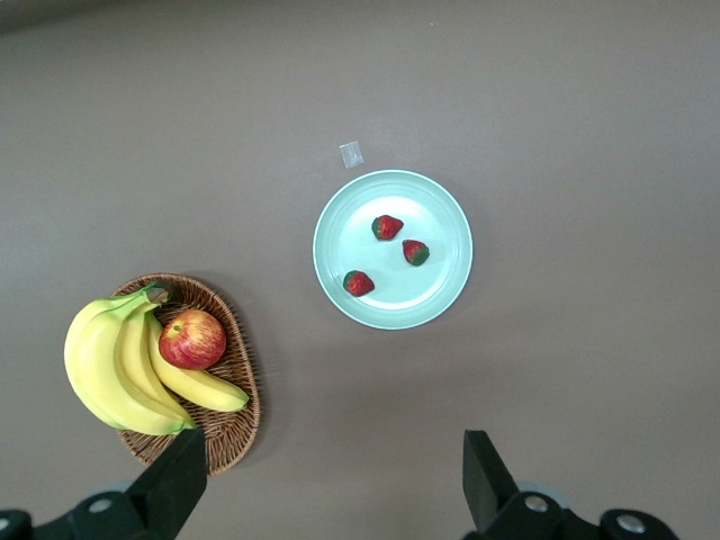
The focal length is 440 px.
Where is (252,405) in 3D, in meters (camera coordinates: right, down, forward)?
(-0.145, 0.171, 0.569)

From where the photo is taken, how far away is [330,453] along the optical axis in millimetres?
593

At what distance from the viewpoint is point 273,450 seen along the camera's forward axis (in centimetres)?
59.8

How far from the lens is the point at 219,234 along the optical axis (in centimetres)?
57.6

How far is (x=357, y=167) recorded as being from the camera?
0.556m

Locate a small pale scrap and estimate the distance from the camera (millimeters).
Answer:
(351, 155), 554 millimeters

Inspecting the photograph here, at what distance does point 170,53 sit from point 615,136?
571mm

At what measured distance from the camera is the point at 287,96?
55.3cm

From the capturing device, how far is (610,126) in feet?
1.737

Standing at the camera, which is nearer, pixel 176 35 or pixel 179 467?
pixel 179 467

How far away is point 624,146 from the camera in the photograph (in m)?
0.530

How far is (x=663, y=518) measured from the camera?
569 millimetres

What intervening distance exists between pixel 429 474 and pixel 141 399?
14.89 inches

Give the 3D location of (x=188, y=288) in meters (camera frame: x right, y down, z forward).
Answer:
(-0.225, 0.018, 0.560)

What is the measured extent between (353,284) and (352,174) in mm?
140

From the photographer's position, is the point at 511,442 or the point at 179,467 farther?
the point at 511,442

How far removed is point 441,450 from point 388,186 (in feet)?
1.165

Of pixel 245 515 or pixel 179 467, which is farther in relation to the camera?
pixel 245 515
